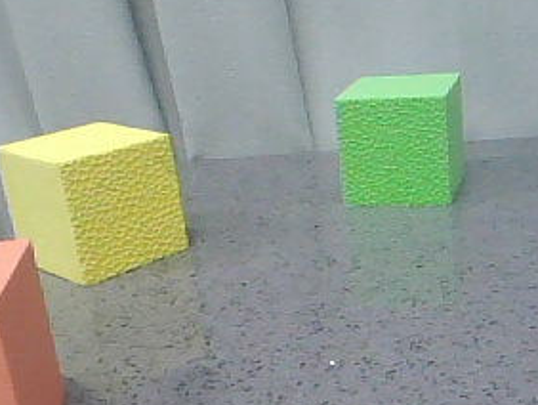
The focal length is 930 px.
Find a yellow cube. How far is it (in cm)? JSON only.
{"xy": [96, 193], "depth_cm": 43.4}
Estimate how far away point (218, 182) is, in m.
0.592
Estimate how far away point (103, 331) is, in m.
0.392
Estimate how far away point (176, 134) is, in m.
0.651
